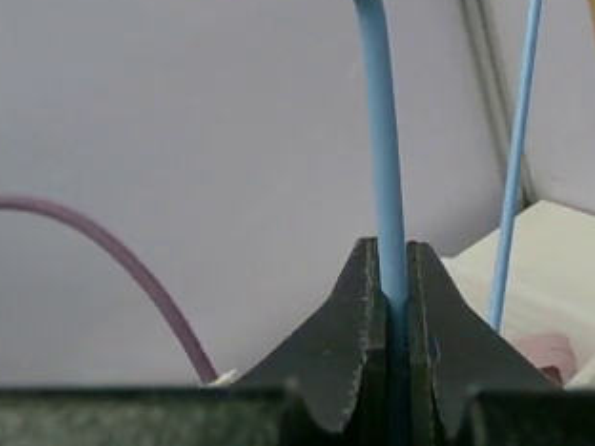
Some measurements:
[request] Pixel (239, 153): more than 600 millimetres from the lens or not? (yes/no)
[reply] yes
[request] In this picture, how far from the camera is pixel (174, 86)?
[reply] About 798 millimetres.
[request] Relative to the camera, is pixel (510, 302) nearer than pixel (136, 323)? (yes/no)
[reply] yes
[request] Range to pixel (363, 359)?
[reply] 90 millimetres.
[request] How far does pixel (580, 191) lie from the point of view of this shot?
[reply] Somewhere near 955 millimetres.
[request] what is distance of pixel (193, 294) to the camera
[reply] 878 millimetres, roughly.
